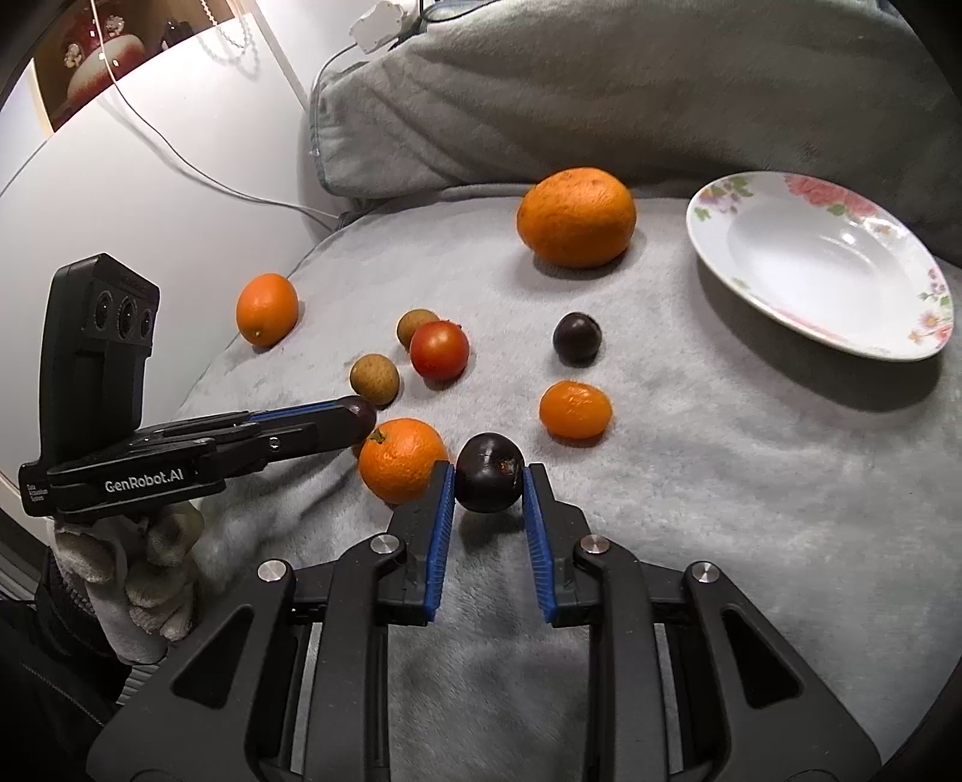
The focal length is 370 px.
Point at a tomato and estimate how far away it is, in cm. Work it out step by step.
Pixel: (439, 346)
Opposite edges: (439, 320), (439, 381)
Size in the image = 381 - 320 = 61 px
Actual size ≈ 3.1 cm
Distance = focal length * actual size / size in the image = 370 * 3.1 / 61 = 18.8 cm
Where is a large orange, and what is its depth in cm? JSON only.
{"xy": [576, 218], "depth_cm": 18.5}
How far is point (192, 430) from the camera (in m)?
0.146
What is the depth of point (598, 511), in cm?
12.3
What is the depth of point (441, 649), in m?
0.105
